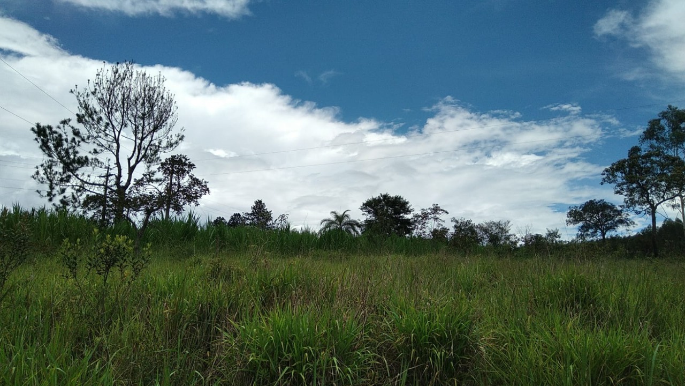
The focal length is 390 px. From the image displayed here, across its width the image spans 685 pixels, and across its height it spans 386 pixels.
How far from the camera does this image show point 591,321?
13.1 feet

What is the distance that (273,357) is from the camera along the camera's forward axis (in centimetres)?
312

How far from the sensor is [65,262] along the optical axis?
4297 millimetres

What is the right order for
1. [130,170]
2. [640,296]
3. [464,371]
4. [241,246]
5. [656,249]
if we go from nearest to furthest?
[464,371]
[640,296]
[241,246]
[130,170]
[656,249]

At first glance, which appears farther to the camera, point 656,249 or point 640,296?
point 656,249

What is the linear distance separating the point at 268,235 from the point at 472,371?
8156mm

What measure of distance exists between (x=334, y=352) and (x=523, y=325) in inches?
79.5

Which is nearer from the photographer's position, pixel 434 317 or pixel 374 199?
pixel 434 317

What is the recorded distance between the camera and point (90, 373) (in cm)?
323

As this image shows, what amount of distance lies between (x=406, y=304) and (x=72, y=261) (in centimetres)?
360

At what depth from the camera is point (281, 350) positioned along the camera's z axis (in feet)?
10.4

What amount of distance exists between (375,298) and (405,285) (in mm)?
598

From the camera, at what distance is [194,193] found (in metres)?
17.1

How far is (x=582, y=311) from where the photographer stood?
4602 mm

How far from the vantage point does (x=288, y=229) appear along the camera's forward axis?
1291 centimetres

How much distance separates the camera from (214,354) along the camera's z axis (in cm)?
362

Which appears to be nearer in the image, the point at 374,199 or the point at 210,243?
the point at 210,243

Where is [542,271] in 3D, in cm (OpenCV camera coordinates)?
(300, 118, 591)

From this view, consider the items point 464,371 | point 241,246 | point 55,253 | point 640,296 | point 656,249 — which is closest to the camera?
point 464,371

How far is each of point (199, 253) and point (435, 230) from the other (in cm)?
1279

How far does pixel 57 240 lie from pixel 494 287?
32.1 feet

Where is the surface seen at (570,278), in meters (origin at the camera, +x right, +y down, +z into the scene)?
(2.91, 1.09, 5.03)

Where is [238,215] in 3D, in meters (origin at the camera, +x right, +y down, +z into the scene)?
(-8.11, 1.73, 30.70)
